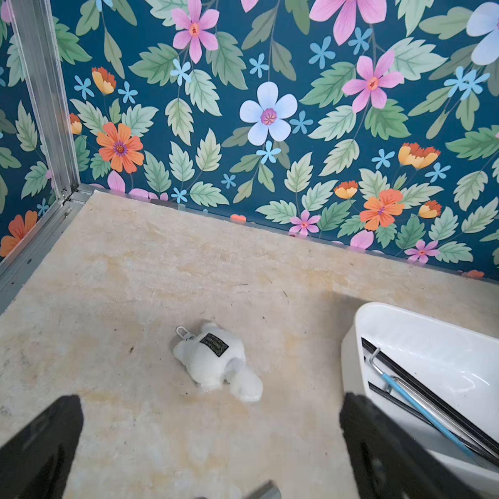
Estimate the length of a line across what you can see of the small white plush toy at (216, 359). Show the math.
Real size ≈ 8.5 cm
Edges: (197, 335), (250, 401)
Apparent size = sqrt((250 - 197)^2 + (401 - 335)^2) = 85 px
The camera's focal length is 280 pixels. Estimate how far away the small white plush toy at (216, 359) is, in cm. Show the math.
Distance = focal length * real size / apparent size = 280 * 8.5 / 85 = 28.0 cm
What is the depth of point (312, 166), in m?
0.479
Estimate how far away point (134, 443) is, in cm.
27.2
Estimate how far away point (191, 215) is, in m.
0.529
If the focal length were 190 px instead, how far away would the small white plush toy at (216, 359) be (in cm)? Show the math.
Distance = focal length * real size / apparent size = 190 * 8.5 / 85 = 19.0 cm
